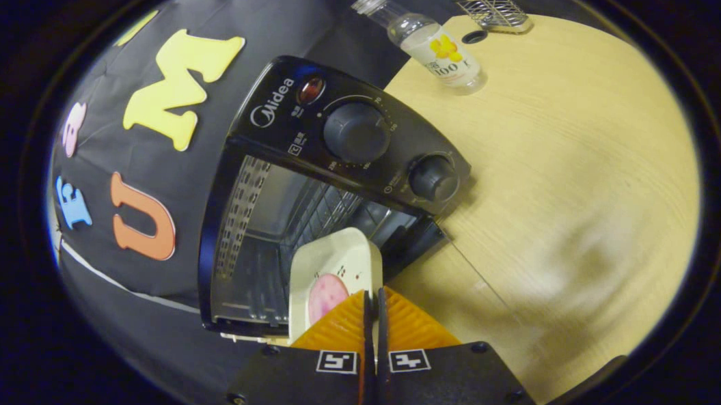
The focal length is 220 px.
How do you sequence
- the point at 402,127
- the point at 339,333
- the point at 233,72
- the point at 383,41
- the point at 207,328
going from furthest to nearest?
the point at 383,41, the point at 233,72, the point at 207,328, the point at 402,127, the point at 339,333

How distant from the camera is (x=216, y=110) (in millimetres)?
407

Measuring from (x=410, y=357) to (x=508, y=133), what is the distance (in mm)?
228

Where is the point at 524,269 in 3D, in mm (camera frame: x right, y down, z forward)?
(130, 60, 131)

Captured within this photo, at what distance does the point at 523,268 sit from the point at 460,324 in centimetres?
8.0

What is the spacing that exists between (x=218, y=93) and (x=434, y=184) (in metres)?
0.55

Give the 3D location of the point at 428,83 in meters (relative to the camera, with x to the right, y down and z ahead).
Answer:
(0.111, -0.225, 0.303)

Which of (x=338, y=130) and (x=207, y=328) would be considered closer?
(x=338, y=130)

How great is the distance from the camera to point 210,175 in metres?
0.48

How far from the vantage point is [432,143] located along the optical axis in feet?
0.47

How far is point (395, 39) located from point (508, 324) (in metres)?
0.33

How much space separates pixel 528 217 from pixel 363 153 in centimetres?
14.7

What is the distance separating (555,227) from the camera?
11.9 cm

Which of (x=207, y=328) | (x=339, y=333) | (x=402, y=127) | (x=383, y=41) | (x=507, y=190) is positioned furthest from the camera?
(x=383, y=41)

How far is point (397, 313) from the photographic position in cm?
10.6

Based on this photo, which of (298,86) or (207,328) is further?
(207,328)

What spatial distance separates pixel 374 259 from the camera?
0.15m

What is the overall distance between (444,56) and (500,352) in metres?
0.33

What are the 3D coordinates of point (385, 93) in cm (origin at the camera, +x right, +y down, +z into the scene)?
(1.3, -7.1, 11.1)

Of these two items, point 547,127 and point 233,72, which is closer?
point 547,127

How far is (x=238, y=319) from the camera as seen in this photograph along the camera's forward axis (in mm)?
238

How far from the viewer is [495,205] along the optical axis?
0.17 meters

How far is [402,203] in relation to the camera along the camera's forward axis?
0.566 feet
